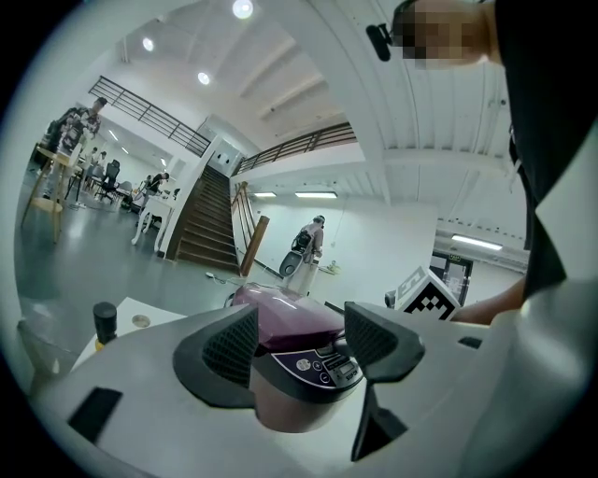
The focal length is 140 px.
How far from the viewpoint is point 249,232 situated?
295.7cm

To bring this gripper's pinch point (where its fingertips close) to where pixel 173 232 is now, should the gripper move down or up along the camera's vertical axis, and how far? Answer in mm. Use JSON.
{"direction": "up", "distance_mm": 113}

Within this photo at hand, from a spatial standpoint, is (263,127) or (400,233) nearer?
(400,233)

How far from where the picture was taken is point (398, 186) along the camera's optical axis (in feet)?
7.150

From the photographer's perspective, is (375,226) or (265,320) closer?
(265,320)

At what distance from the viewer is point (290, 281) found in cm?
219.9

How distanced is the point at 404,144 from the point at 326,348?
7.337 feet

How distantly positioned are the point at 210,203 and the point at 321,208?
2967 millimetres

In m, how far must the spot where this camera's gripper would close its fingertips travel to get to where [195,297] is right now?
1.739

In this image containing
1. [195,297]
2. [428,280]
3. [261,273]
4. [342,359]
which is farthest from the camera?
[261,273]

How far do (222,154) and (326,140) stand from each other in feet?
20.451

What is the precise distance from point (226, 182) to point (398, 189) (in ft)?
18.286

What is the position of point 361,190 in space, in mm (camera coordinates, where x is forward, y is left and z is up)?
(2886, -1294, 1018)

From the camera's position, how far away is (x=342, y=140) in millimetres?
2366

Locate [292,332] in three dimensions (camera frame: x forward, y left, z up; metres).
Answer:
(0.205, 0.015, -0.158)

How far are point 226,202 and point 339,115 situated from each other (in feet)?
16.585

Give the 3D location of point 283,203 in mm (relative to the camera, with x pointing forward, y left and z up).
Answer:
(4587, 621, 1104)

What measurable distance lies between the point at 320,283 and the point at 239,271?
63.40 inches

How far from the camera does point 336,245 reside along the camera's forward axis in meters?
3.054

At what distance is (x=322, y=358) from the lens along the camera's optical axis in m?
0.177

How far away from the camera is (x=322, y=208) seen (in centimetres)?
358.0

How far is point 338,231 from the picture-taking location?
312.9 centimetres

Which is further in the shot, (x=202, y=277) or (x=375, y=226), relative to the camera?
(x=375, y=226)

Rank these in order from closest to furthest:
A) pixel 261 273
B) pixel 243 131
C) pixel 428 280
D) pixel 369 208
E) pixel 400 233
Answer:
pixel 428 280
pixel 400 233
pixel 369 208
pixel 261 273
pixel 243 131

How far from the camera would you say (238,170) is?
5446mm

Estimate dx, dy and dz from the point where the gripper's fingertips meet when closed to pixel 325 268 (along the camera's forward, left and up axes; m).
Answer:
(1.942, -0.340, -0.415)

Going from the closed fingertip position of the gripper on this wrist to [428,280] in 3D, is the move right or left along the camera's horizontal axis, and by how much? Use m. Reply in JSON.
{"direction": "right", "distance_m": 0.141}
